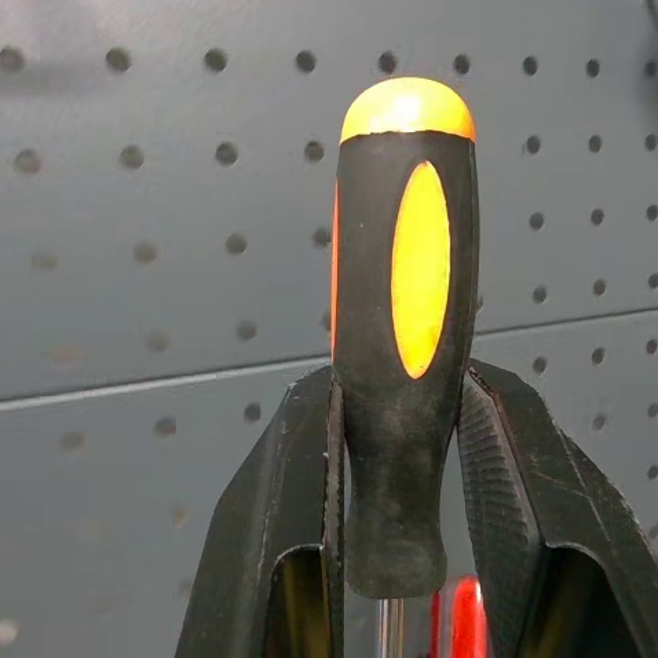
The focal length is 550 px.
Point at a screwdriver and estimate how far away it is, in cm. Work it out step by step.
Location: (404, 344)
Opposite edges: (333, 366), (465, 368)
Size in pixels = √((465 - 333)² + (368 - 366)²) = 132 px
Real size ≈ 2.1 cm
Depth = focal length × real size / size in pixels = 550 × 2.1 / 132 = 8.8 cm
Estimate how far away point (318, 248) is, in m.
0.165
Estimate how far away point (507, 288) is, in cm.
18.4
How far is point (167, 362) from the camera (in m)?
0.157
